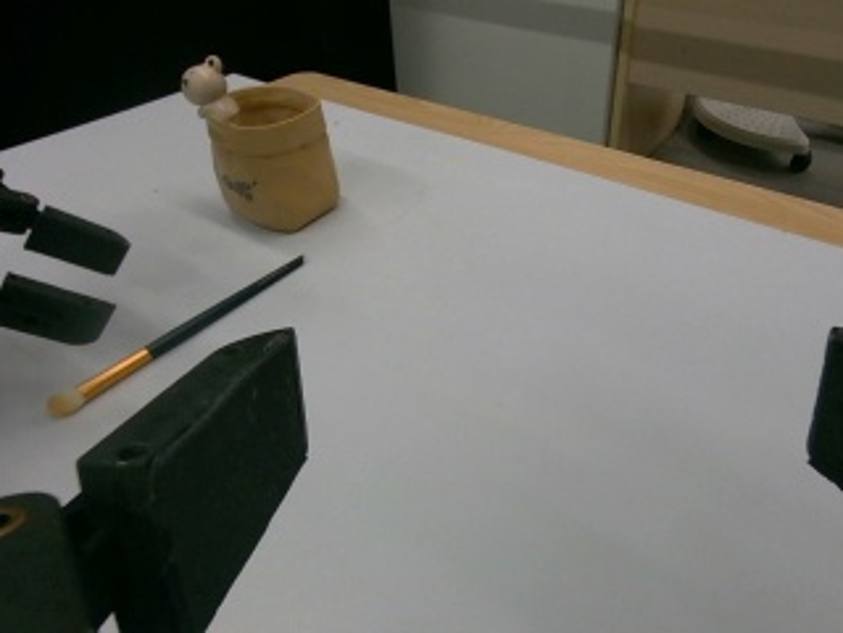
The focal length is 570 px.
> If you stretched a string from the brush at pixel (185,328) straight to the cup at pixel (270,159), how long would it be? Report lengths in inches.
About 4.7 inches
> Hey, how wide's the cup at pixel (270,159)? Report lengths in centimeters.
About 7.5 centimeters
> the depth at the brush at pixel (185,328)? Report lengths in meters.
About 0.314 meters
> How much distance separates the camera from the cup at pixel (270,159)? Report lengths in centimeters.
About 36.0 centimeters
